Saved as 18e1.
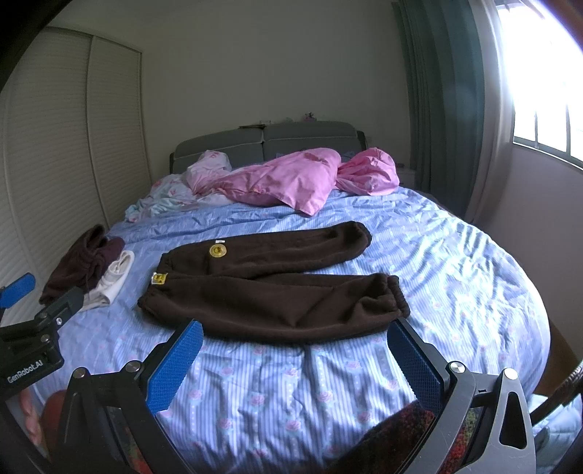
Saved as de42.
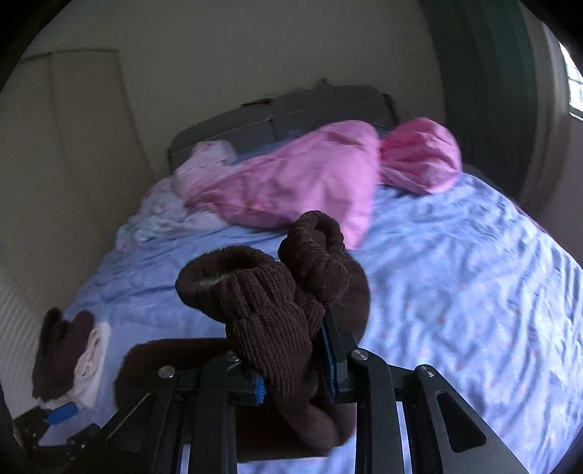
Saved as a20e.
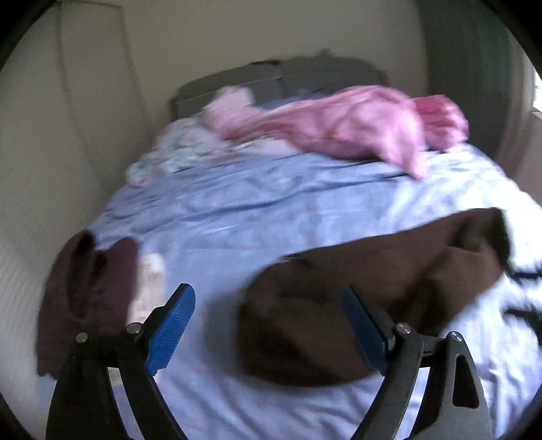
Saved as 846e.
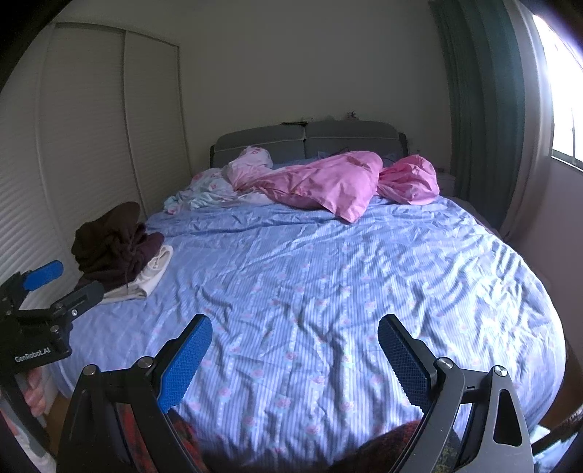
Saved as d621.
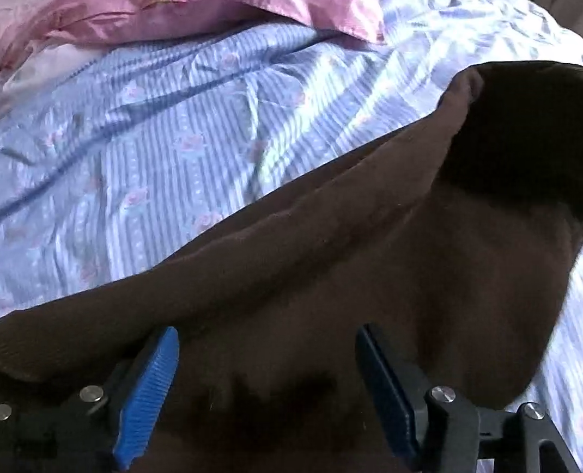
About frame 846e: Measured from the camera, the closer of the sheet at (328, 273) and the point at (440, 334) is the point at (440, 334).
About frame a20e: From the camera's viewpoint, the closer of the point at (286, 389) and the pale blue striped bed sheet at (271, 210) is the point at (286, 389).
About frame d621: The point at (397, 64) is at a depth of 314 mm.
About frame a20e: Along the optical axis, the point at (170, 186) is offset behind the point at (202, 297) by 285 mm.
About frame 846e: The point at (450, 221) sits 716 mm from the camera.
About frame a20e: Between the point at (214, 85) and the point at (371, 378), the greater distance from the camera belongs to the point at (214, 85).
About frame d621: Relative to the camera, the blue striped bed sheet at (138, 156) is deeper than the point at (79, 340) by 164 mm.
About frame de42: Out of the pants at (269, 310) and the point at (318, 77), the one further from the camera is the point at (318, 77).
